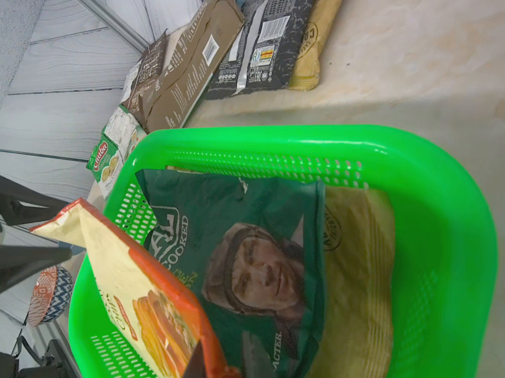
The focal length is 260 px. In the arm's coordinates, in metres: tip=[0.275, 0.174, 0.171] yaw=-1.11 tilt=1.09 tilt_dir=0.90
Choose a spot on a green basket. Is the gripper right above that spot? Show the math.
Green basket: at (444, 275)
Where the gripper would land: (349, 338)
Offset right in the image ≈ 0.068 m
Offset up in the image ≈ 0.025 m
Image right, in the arm's axes = (cos(yaw), sin(yaw)) = (cos(-1.11), sin(-1.11)) = (0.445, -0.896)
Image up, in the arm's axes = (-sin(yaw), cos(yaw)) = (0.896, 0.445)
Move = offset right * image right + offset up * image up = 0.068 * (0.445, -0.896) + 0.025 * (0.896, 0.445) = (0.053, -0.050) m
Target = tip + move = (0.275, 0.174) + (0.053, -0.050) = (0.328, 0.124) m
Distance to move = sqrt(0.053^2 + (-0.050)^2) = 0.073 m
Lined up (within 0.02 m)? 0.073 >= 0.02, so no
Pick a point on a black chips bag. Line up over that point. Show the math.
Black chips bag: at (258, 63)
Where the gripper would land: (349, 338)
Offset right in the image ≈ -0.049 m
Offset up in the image ≈ 0.293 m
Image right, in the arm's axes = (cos(yaw), sin(yaw)) = (cos(-1.11), sin(-1.11)) = (0.445, -0.896)
Image up, in the arm's axes = (-sin(yaw), cos(yaw)) = (0.896, 0.445)
Move = offset right * image right + offset up * image up = -0.049 * (0.445, -0.896) + 0.293 * (0.896, 0.445) = (0.241, 0.174) m
Target = tip + move = (0.275, 0.174) + (0.241, 0.174) = (0.516, 0.348) m
Distance to move = sqrt(0.241^2 + 0.174^2) = 0.297 m
Already lined up (within 0.02 m)? 0.297 >= 0.02, so no
